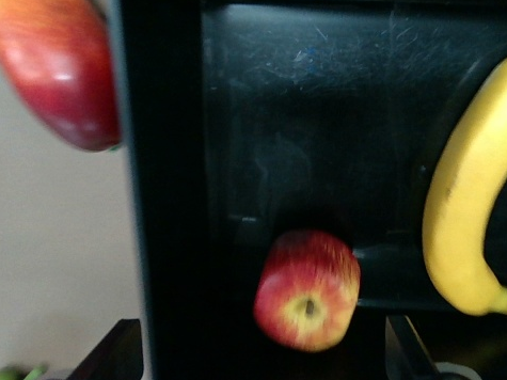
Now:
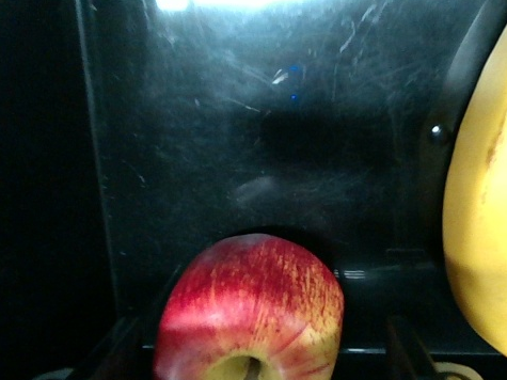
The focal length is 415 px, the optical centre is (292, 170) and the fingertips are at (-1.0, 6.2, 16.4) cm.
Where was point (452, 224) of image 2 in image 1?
[426, 227]
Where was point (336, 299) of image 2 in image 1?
[356, 270]
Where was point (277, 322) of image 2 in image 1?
[326, 281]
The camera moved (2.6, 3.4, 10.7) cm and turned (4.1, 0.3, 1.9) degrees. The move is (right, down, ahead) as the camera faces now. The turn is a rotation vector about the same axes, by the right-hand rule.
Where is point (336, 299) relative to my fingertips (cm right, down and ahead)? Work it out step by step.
Same point in image 1: (356, 270)
Lens distortion: small
Corrected for the turn = (356, 270) rotated by (-4.1, -0.3, -1.9) degrees = (359, 300)
Disparity in x = 359 - 336 = 23 px
Pixels from centre = 359 - 292 = 67 px
Depth = (focal length * move right - pixels from centre * move ahead) / disparity = (415 * 2.6 - 67 * 10.7) / 23 = (1079 - 716.9) / 23 = 362.1 / 23 = 15.7 cm
Right of the camera = (x - centre x) * depth / focal length = (336 - 292) * 15.7 / 415 = 1.7 cm
Down from the camera = (y - centre y) * depth / focal length = (299 - 170) * 15.7 / 415 = 4.9 cm
Offset = (right, down, depth) - fingertips = (1.7, 4.9, 15.7) - (-1.0, 6.2, 16.4) = (2.7, -1.3, -0.7) cm
Between the fingers? maybe
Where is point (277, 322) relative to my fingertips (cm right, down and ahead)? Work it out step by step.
Same point in image 1: (326, 281)
Lens distortion: small
Corrected for the turn = (326, 281) rotated by (-4.1, -0.3, -1.9) degrees = (329, 312)
Disparity in x = 329 - 277 = 52 px
Pixels from centre = 329 - 292 = 37 px
Depth = (focal length * move right - pixels from centre * move ahead) / disparity = (415 * 2.6 - 37 * 10.7) / 52 = (1079 - 395.9) / 52 = 683.1 / 52 = 13.1 cm
Right of the camera = (x - centre x) * depth / focal length = (277 - 292) * 13.1 / 415 = -0.5 cm
Down from the camera = (y - centre y) * depth / focal length = (322 - 170) * 13.1 / 415 = 4.8 cm
Offset = (right, down, depth) - fingertips = (-0.5, 4.8, 13.1) - (-1.0, 6.2, 16.4) = (0.5, -1.4, -3.3) cm
Between the fingers? maybe
